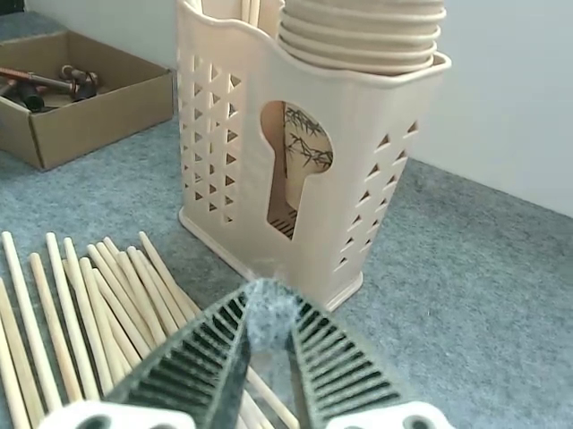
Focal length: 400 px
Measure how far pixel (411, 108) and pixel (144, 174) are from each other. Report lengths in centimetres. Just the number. 24.8
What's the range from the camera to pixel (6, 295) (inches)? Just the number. 9.1
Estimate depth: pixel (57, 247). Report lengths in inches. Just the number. 10.6
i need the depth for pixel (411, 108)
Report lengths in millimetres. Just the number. 185
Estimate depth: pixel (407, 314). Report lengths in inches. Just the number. 10.8
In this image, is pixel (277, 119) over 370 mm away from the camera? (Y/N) N
